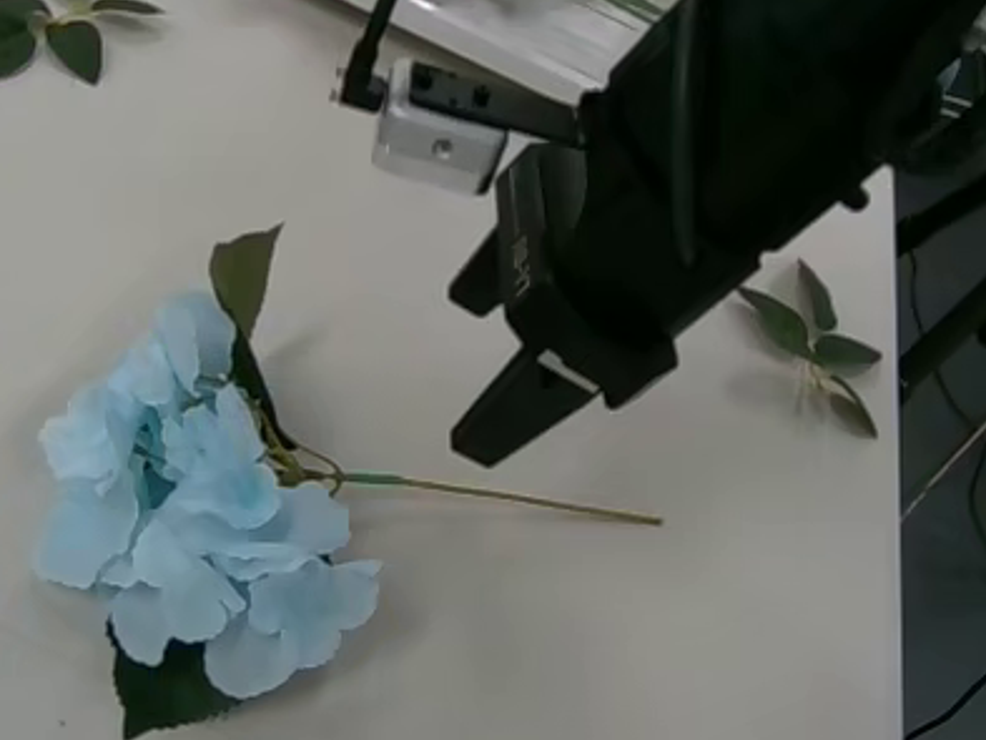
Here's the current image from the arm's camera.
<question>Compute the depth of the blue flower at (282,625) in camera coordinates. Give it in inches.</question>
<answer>14.8 in.</answer>
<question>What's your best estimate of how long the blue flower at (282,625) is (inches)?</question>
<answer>2.9 in.</answer>
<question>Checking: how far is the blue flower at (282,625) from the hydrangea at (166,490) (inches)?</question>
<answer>2.8 in.</answer>
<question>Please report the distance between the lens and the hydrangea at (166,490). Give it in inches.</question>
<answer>15.3 in.</answer>
